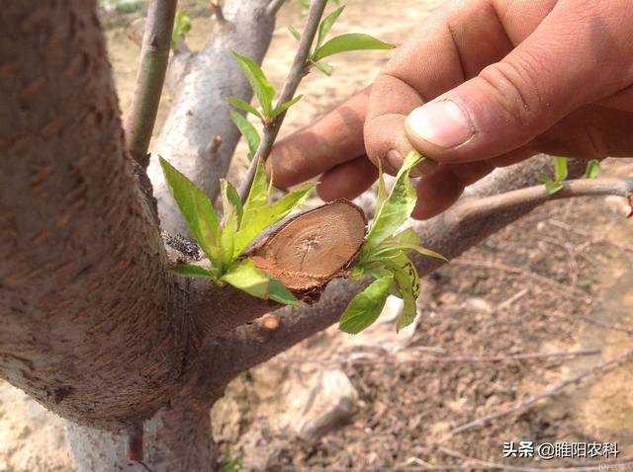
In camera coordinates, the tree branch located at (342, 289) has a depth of 363 mm.
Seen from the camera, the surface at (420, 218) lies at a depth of 392 mm.
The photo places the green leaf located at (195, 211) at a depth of 244 mm.
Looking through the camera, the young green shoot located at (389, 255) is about 263 mm away.
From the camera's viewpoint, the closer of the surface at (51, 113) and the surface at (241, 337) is the surface at (51, 113).
